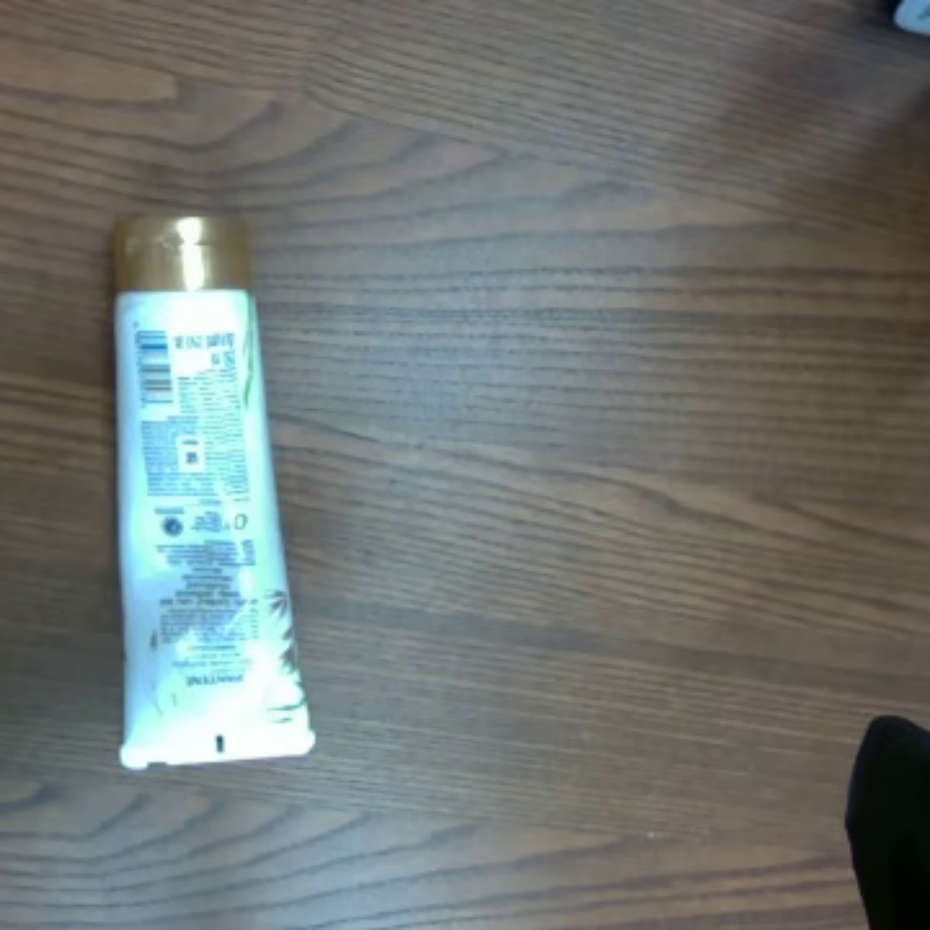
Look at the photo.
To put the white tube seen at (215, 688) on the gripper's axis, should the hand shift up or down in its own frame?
Down

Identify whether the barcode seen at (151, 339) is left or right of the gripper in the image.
Left

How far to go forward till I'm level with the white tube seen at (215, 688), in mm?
183 millimeters

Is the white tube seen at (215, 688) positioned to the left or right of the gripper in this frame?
Left

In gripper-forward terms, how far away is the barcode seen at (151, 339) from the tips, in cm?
20.9 centimeters

